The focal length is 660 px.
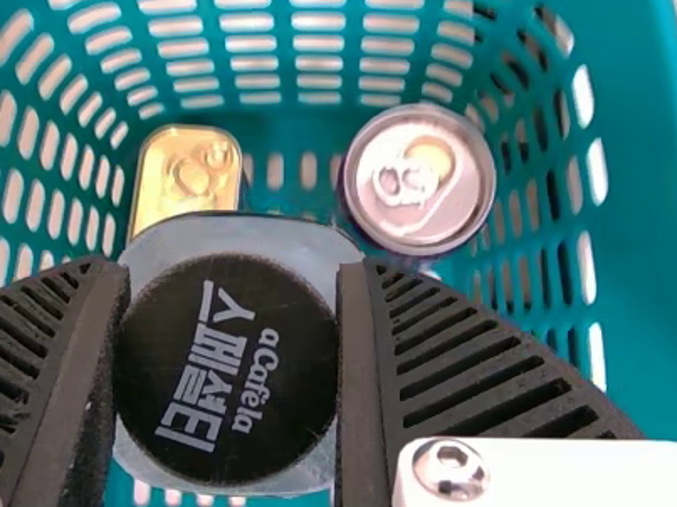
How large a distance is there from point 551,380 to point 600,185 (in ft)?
0.547

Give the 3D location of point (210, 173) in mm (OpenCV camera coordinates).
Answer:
(-69, -43, 348)

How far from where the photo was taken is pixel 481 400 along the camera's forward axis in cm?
8.7

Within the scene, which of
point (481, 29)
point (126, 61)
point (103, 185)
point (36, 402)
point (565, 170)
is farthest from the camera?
point (103, 185)

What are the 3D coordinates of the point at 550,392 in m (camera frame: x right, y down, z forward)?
(0.028, 0.018, 0.091)

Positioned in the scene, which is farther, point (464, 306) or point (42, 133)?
point (42, 133)

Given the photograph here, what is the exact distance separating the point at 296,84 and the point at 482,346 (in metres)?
0.286

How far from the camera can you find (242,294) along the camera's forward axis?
0.358 feet

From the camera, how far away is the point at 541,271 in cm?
28.2

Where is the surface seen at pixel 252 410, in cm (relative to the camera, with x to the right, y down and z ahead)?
(-1.4, 2.5, 10.7)

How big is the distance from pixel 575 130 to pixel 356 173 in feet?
0.281

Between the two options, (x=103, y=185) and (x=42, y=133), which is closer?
(x=42, y=133)

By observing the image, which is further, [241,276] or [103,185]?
[103,185]

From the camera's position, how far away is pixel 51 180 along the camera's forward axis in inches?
12.02

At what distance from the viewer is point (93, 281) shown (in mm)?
110

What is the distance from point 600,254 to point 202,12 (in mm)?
203

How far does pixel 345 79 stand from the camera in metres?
0.356

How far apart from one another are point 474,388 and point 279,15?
0.256 m

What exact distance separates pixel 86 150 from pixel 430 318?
0.283 m

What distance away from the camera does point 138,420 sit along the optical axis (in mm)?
106

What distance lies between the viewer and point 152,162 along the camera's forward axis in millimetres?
349

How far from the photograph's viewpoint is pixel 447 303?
0.111 metres

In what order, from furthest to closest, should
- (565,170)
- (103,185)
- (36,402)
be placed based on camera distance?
1. (103,185)
2. (565,170)
3. (36,402)
